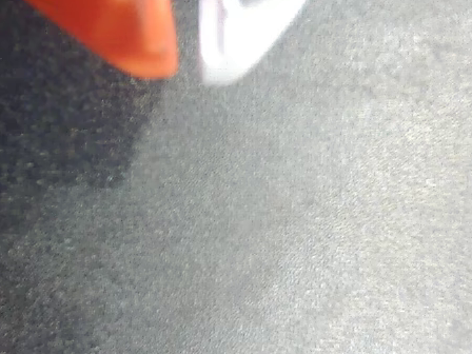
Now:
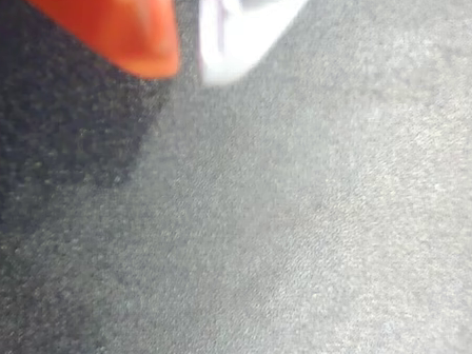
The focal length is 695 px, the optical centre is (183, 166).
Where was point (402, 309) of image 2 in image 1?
[395, 304]
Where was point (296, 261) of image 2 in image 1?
[288, 258]
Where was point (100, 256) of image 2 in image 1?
[93, 256]
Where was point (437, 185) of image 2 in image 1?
[428, 181]
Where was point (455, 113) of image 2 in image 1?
[445, 108]
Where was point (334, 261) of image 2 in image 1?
[327, 257]
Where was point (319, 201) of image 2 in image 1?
[311, 198]
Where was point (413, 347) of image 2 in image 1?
[406, 342]
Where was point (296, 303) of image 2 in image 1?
[290, 300]
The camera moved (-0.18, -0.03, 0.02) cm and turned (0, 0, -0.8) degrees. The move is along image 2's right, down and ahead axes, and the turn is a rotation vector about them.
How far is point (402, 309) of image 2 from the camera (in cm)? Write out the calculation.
In image 1: (395, 304)
Lens distortion: too large to triangulate
Estimated depth ≈ 13.3 cm
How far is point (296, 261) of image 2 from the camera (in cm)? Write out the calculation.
In image 1: (288, 258)
Lens distortion: small
Without the rotation = (288, 258) rotated by (0, 0, 0.8) degrees = (287, 259)
Shift in x = 287 − 296 = -9 px, too small to triangulate
Estimated depth ≈ 13.5 cm
